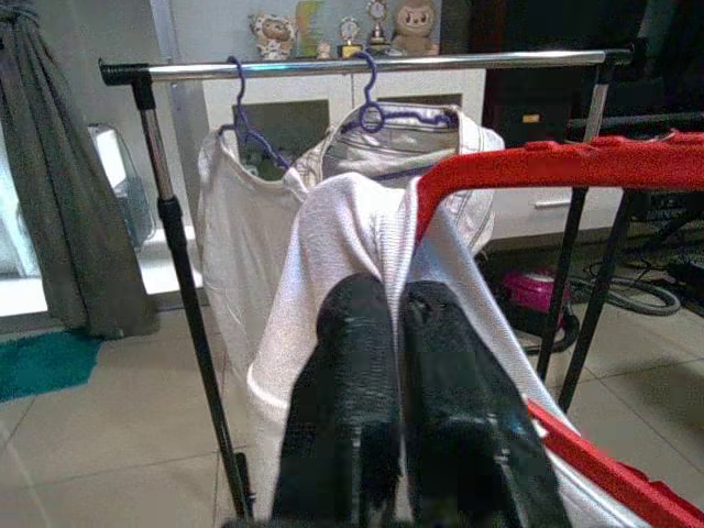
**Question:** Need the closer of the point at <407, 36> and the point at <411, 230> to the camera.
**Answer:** The point at <411, 230>.

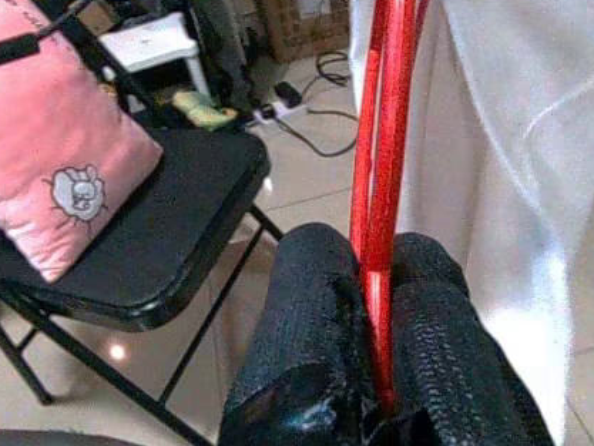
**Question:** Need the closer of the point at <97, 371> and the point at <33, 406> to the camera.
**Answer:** The point at <97, 371>.

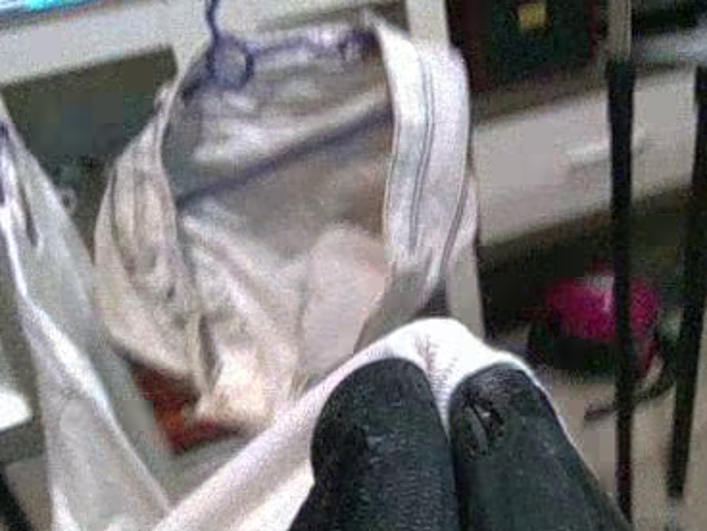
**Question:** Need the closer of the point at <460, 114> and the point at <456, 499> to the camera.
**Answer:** The point at <456, 499>.

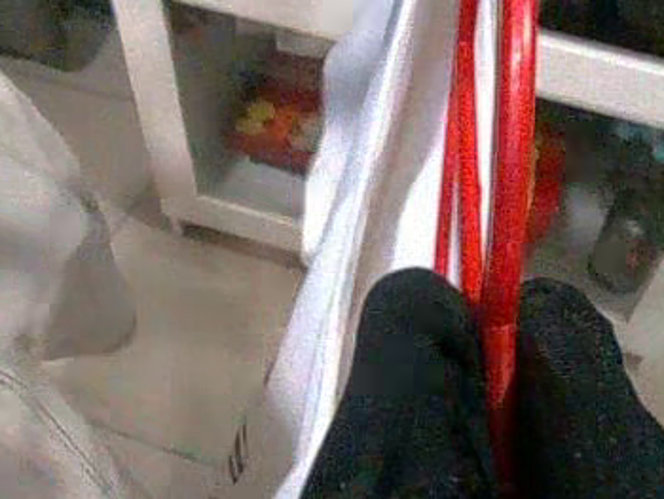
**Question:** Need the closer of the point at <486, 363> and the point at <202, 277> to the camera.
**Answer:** The point at <486, 363>.

